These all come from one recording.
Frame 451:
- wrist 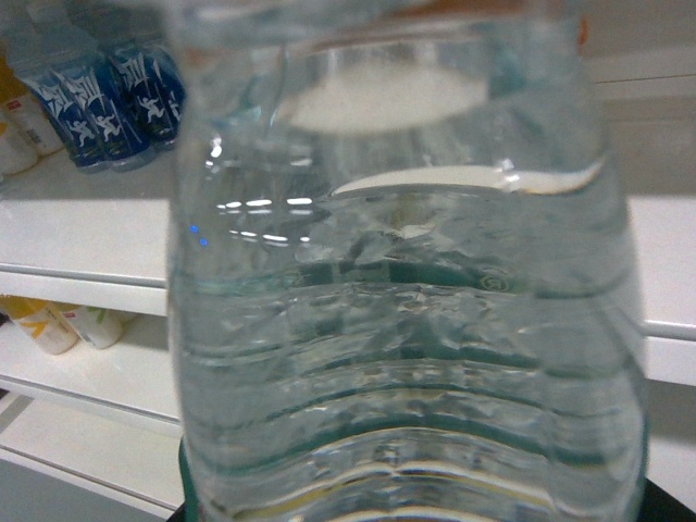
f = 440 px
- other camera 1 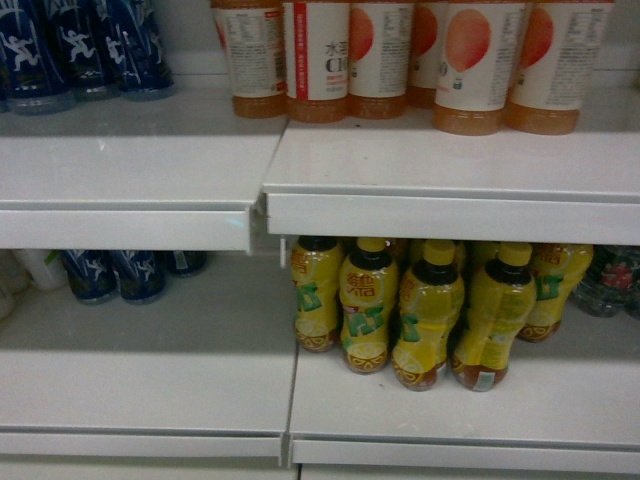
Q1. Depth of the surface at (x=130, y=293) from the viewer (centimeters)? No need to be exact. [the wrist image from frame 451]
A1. Around 40 centimeters

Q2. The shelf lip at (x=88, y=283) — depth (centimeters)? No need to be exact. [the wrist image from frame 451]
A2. Around 42 centimeters

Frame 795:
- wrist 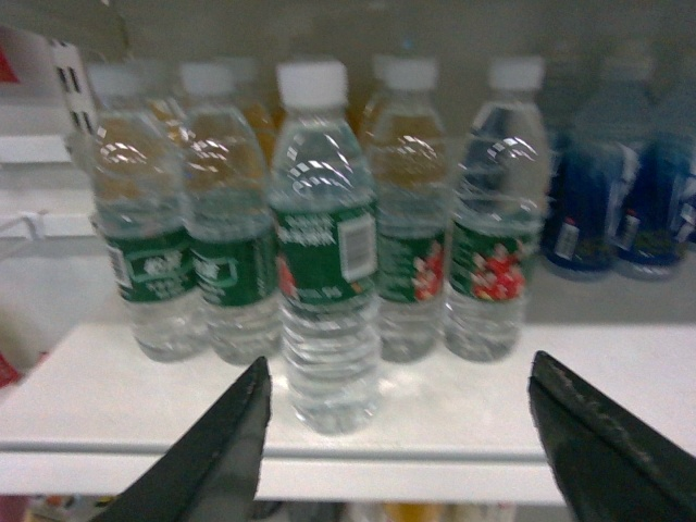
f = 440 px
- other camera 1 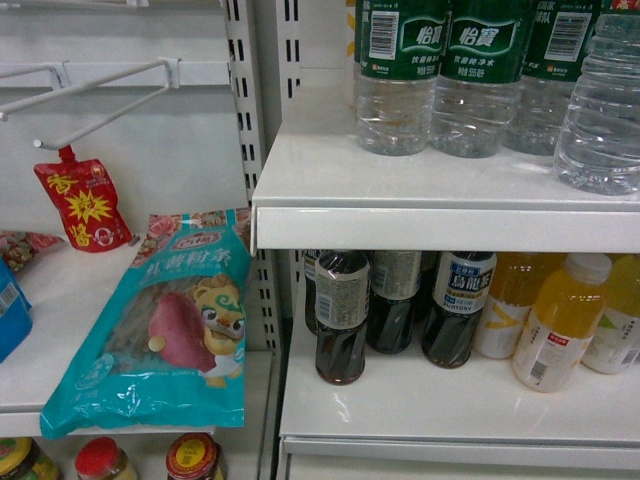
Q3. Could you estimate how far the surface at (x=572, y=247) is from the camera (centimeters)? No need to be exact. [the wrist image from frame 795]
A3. Around 45 centimeters

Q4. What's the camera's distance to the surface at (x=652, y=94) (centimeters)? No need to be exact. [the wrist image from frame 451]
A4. Around 46 centimeters

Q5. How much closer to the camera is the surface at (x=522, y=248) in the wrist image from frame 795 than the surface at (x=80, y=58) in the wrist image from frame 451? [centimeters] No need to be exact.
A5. 25 centimeters

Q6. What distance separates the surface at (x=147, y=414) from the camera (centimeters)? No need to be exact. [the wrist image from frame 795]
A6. Around 31 centimeters

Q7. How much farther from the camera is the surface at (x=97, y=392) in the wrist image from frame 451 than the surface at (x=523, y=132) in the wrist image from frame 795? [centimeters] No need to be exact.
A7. 44 centimeters

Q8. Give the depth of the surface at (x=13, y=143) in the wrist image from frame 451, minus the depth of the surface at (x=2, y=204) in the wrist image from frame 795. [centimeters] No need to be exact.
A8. 15 centimeters

